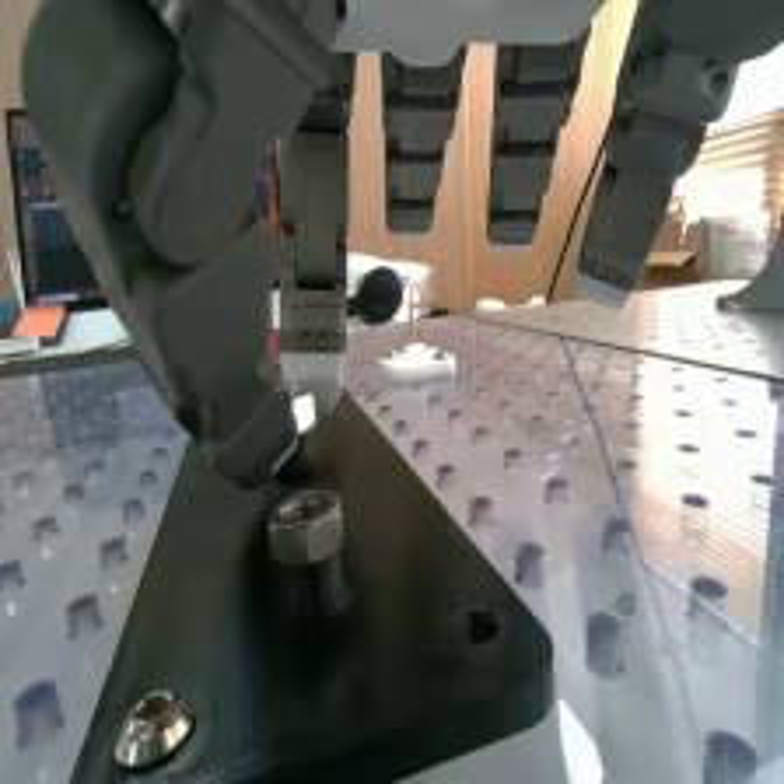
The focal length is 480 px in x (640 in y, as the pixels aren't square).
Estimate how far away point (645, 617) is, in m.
0.09
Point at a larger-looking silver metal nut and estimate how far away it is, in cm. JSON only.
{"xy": [306, 526], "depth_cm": 8.2}
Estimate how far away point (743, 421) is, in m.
0.18
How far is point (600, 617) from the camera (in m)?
0.09
